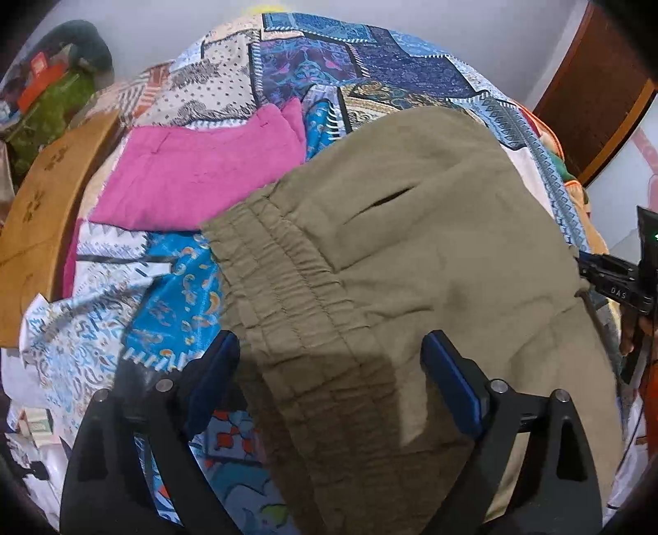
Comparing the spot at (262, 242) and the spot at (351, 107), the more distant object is the spot at (351, 107).
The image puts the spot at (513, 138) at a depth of 285 millimetres.
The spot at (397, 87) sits 230 millimetres from the camera.
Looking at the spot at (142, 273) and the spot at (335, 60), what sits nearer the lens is the spot at (142, 273).
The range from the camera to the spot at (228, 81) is 307 millimetres.
